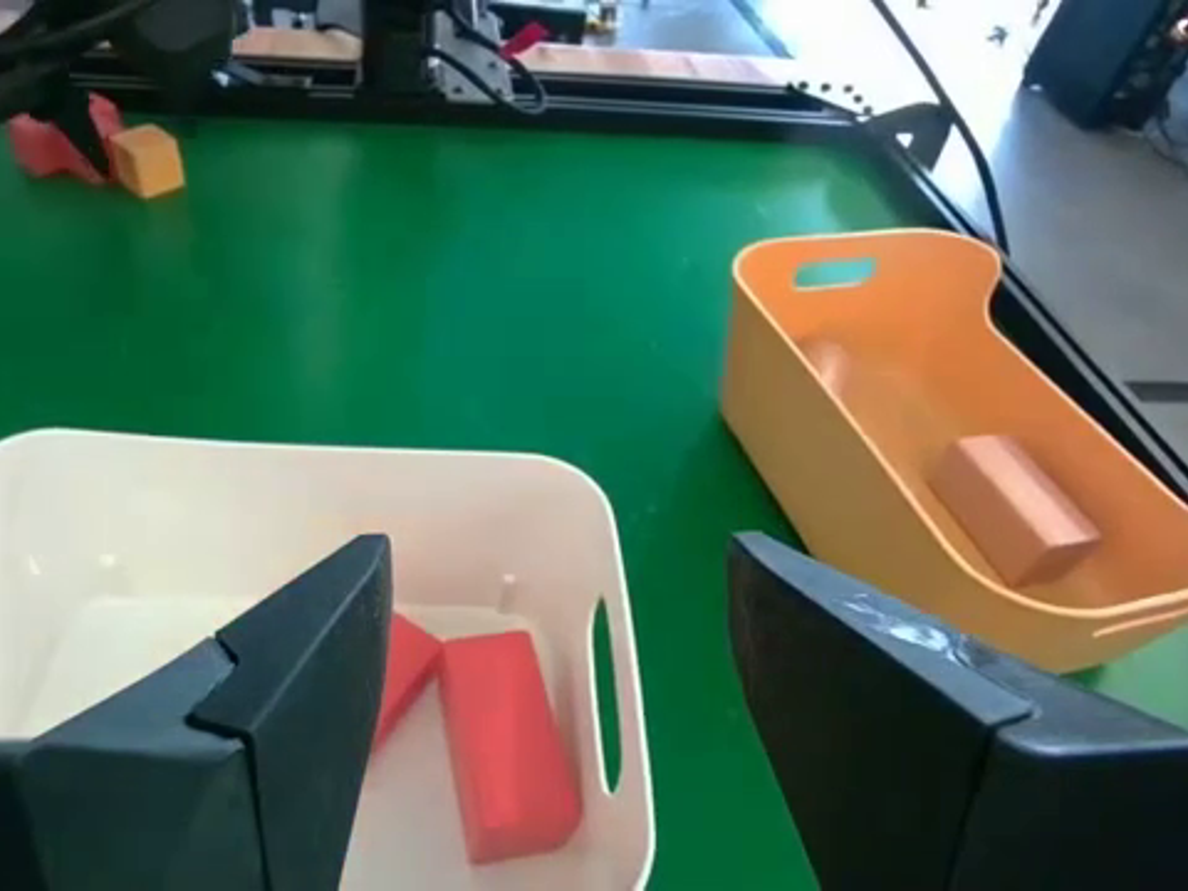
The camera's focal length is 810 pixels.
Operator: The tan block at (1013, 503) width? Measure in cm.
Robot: Just about 3.8 cm.
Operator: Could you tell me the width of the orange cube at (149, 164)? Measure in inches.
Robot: Looks like 1.5 in.
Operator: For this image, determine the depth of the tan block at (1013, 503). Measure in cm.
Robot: Close to 32.6 cm.
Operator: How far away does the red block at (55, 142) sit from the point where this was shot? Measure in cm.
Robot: It's about 48.4 cm away.
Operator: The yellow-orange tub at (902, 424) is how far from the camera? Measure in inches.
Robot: The depth is 15.4 in.
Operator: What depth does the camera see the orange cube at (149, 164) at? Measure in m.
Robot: Its depth is about 0.479 m.
